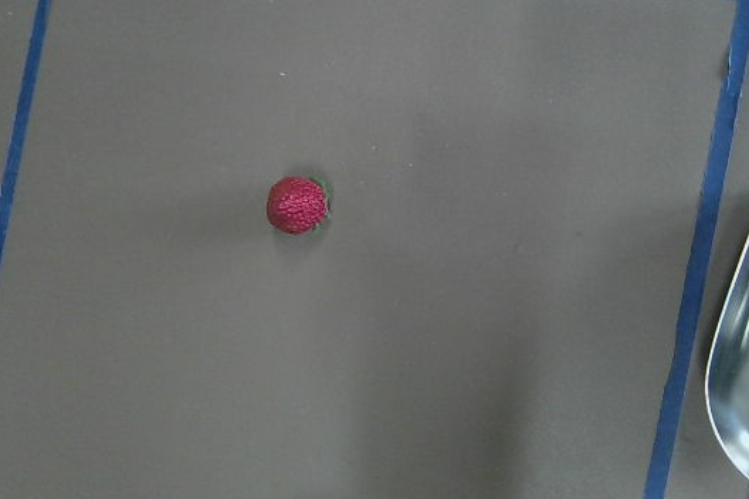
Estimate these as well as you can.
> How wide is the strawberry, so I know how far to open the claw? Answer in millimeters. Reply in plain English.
32 mm
